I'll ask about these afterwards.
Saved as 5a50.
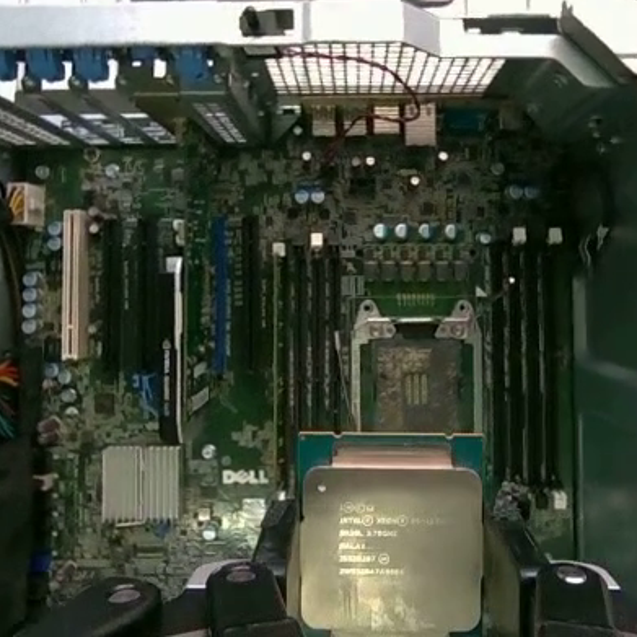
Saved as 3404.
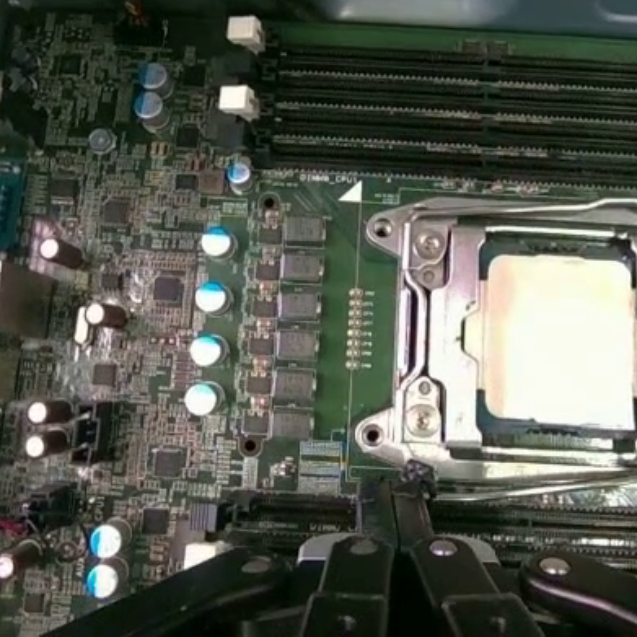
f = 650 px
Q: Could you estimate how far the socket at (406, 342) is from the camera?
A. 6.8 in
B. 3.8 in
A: A
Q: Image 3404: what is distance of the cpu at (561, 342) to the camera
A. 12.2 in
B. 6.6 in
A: B
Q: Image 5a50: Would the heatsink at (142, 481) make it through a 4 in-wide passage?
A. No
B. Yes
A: B
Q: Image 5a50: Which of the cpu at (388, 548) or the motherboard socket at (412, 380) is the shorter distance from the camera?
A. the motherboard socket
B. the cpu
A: B
